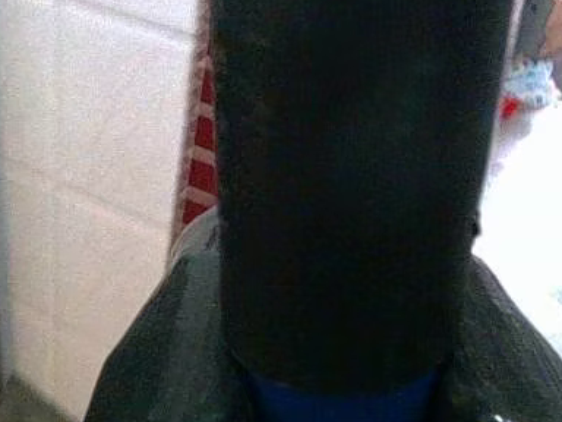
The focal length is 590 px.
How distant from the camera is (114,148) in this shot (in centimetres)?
66.4

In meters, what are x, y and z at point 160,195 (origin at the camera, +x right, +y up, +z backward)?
(-0.137, 0.018, -0.665)

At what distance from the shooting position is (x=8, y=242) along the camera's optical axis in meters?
0.832

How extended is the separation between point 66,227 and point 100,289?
0.310ft

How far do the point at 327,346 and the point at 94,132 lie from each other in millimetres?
657

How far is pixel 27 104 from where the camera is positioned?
69.7cm

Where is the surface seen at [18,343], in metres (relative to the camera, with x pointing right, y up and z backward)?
(-0.417, -0.209, -0.931)

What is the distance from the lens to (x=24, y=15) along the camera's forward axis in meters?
0.637

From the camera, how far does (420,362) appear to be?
0.198ft

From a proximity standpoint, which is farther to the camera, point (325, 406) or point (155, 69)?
point (155, 69)

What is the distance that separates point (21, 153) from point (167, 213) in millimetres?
226

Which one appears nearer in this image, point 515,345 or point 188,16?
point 515,345

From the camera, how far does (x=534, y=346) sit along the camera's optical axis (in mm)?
66

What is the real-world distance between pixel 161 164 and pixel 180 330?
1.953ft

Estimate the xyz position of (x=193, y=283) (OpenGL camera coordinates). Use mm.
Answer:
(-10, -8, -69)

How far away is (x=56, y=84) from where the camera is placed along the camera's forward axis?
661mm

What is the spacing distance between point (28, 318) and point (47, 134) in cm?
33.3

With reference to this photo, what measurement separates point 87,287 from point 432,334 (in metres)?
0.797

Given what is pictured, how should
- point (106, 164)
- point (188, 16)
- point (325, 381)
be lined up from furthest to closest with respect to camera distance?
point (106, 164)
point (188, 16)
point (325, 381)

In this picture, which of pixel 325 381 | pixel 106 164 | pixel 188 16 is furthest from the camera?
pixel 106 164

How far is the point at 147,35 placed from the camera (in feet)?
1.893

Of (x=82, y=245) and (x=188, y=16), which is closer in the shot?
(x=188, y=16)

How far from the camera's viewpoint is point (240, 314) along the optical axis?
0.060 m
